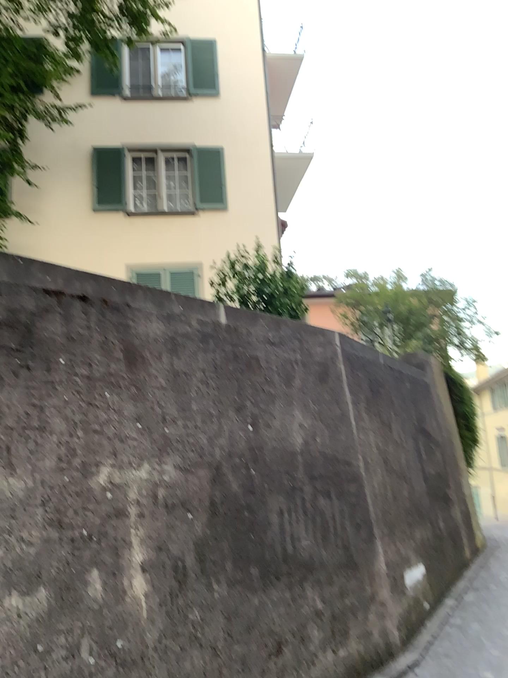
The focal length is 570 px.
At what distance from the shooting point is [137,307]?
3.30 m

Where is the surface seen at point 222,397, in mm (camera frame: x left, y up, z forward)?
(215, -394, 3727)

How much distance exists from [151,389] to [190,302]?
0.72 m

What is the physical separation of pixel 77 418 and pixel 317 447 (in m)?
2.23

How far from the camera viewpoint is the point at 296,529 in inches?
157

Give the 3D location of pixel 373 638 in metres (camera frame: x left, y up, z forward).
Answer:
(-0.91, -2.32, 4.39)

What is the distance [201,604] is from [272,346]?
1928mm

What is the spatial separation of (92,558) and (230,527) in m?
1.02

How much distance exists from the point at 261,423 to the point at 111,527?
1.48 metres

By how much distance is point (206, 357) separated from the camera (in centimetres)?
371

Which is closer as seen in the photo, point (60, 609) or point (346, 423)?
point (60, 609)

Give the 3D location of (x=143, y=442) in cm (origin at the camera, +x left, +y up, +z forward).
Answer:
(61, -57, 307)

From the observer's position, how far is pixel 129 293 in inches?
129

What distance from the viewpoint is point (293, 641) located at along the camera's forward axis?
3580 millimetres

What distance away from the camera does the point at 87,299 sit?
9.88 ft

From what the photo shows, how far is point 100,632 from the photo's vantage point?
2.54 m

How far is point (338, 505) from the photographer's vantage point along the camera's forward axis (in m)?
4.51

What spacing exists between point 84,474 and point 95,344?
676mm

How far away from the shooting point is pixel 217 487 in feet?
11.3
